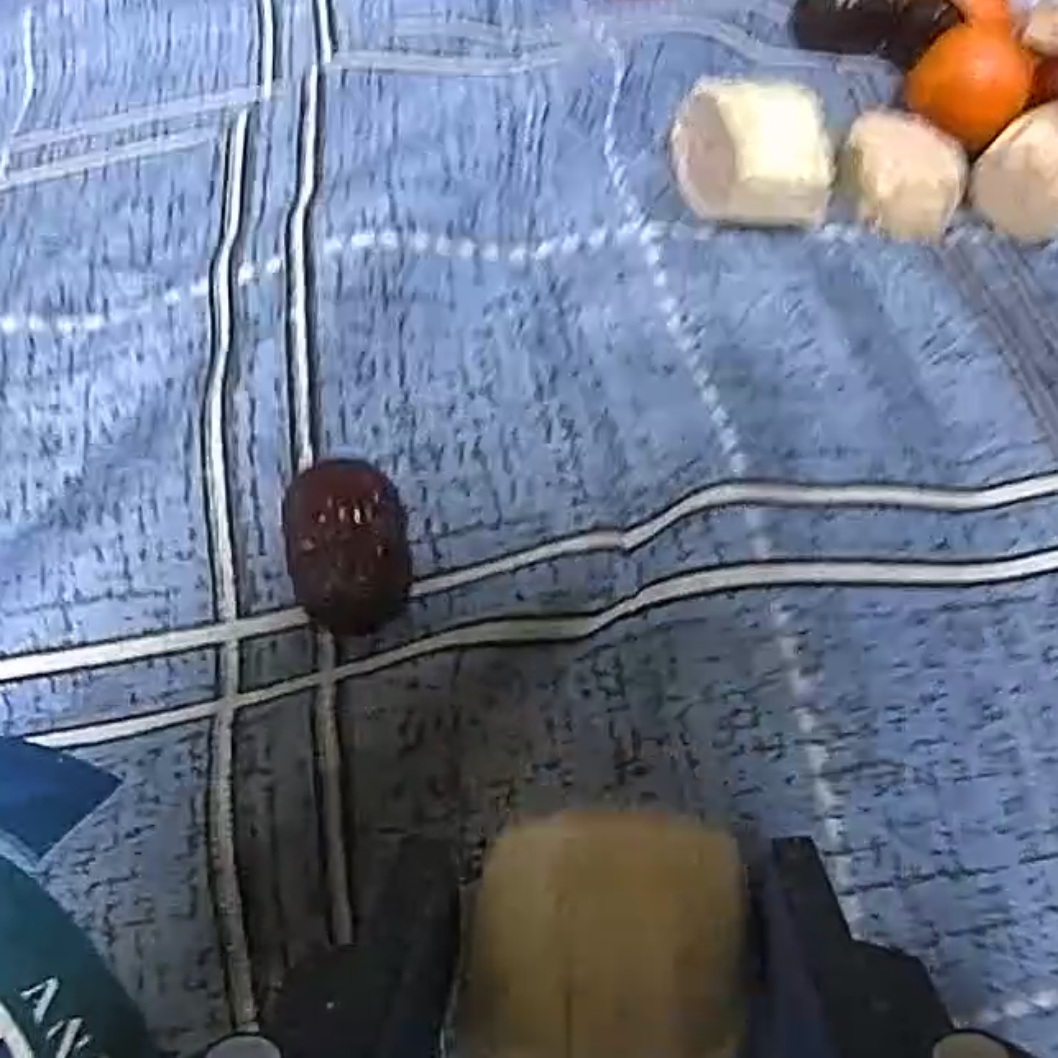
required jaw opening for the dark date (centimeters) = 1.9
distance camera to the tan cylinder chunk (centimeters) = 10.4
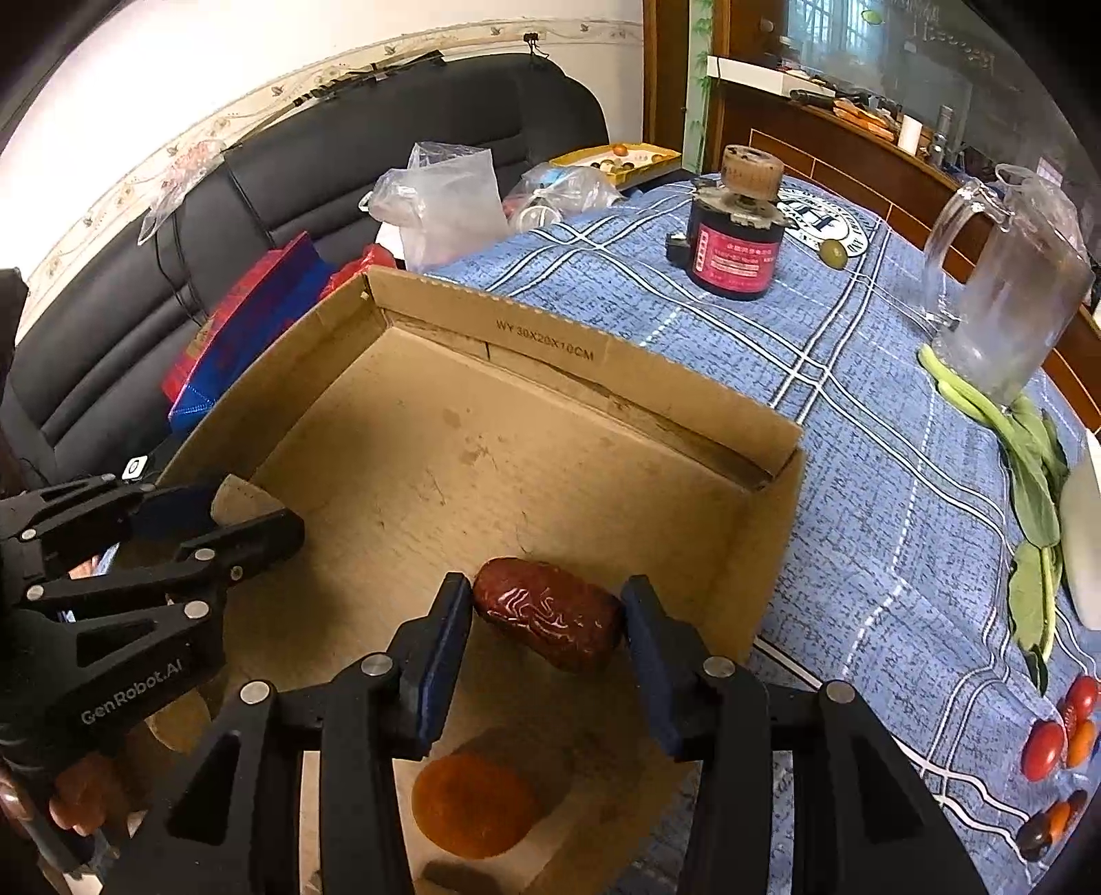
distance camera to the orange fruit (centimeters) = 8.1
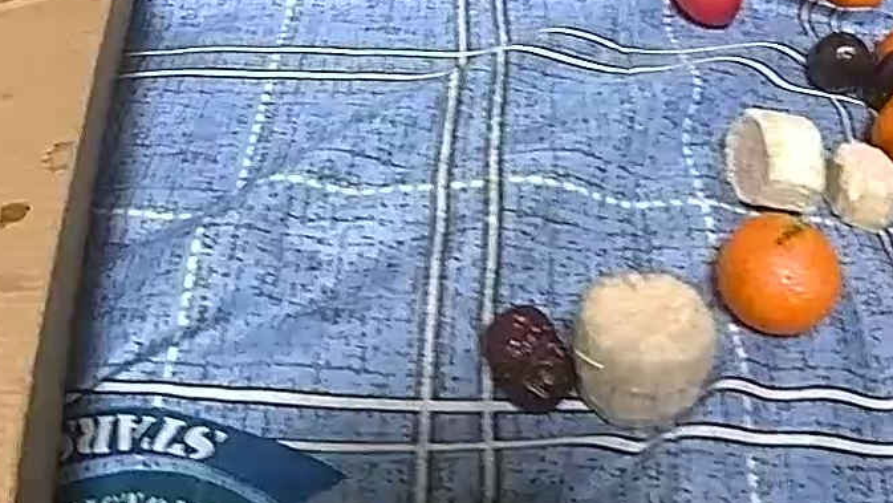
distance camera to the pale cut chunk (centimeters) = 17.9
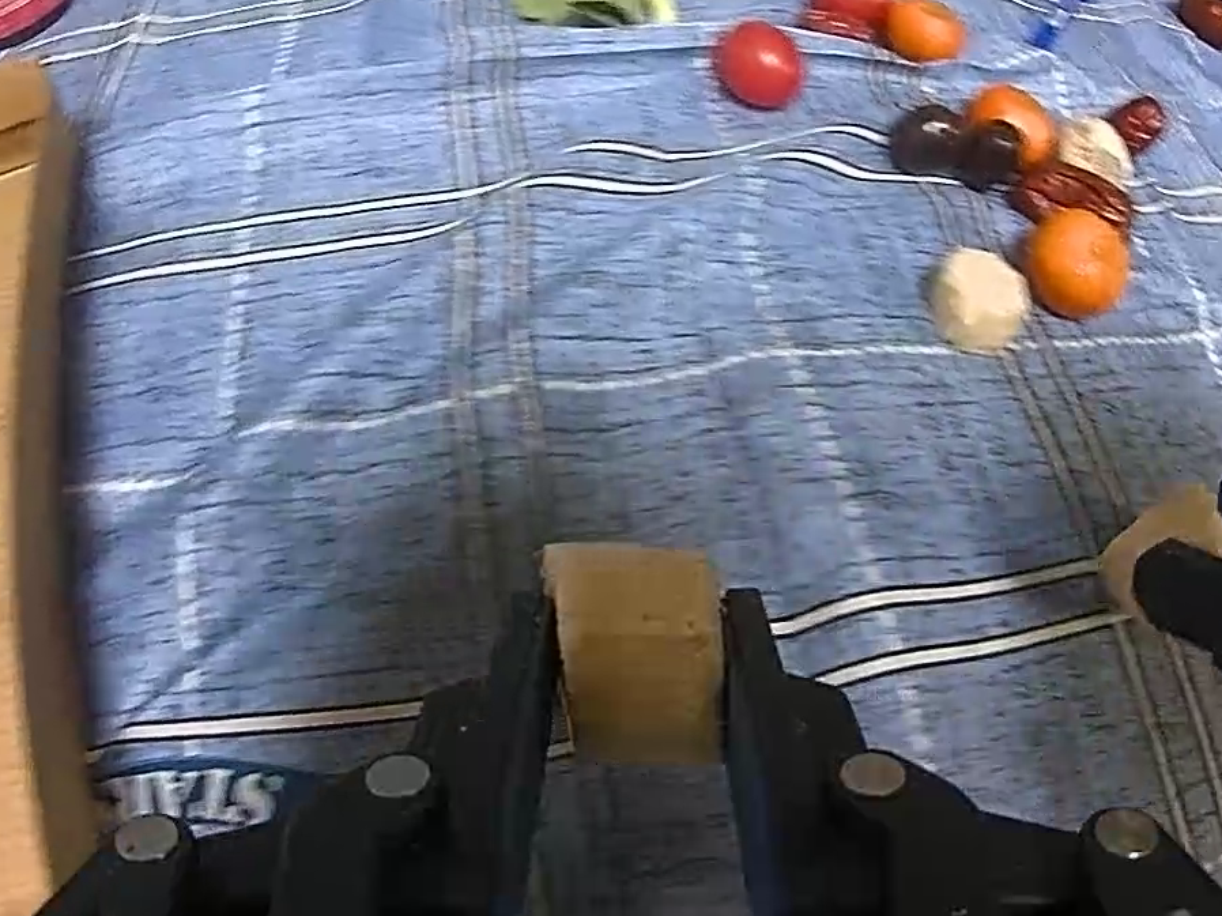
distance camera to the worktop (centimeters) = 21.1
